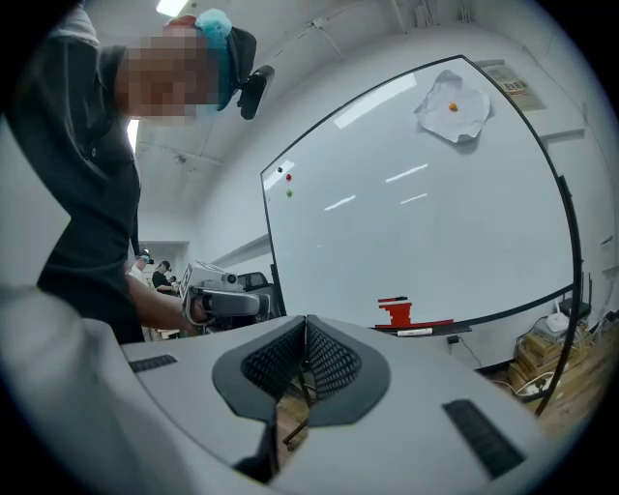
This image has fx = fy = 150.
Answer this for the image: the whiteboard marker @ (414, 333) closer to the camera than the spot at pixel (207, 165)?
Yes
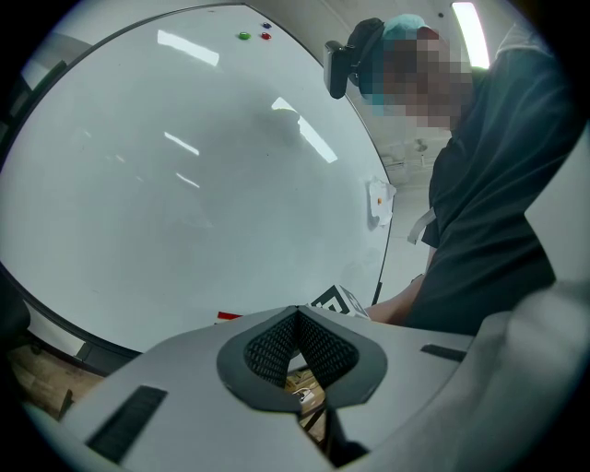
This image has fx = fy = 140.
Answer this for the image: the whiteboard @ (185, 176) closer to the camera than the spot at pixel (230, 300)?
Yes
